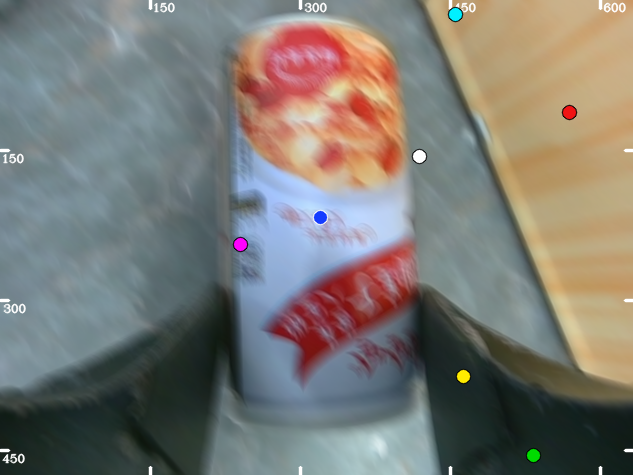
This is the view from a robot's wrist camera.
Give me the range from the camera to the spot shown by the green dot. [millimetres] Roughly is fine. 63 mm
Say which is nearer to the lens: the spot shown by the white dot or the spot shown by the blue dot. the spot shown by the blue dot
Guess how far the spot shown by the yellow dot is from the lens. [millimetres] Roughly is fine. 93 mm
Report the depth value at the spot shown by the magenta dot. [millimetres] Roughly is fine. 126 mm
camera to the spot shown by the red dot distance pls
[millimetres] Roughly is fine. 160 mm
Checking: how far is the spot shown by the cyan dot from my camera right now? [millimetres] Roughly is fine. 194 mm
